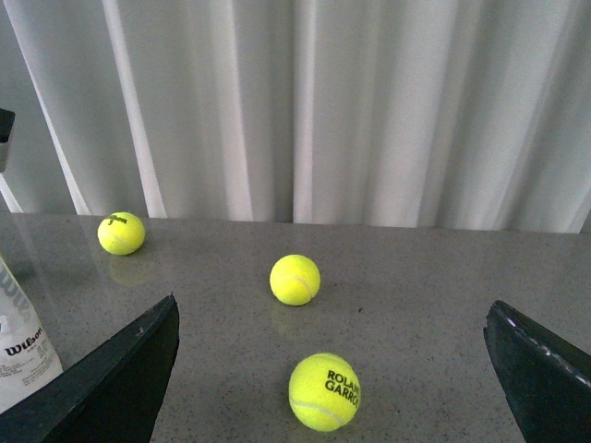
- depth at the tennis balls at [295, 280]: 0.470 m.
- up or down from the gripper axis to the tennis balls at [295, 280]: Down.
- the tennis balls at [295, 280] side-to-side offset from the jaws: 0.009 m to the left.
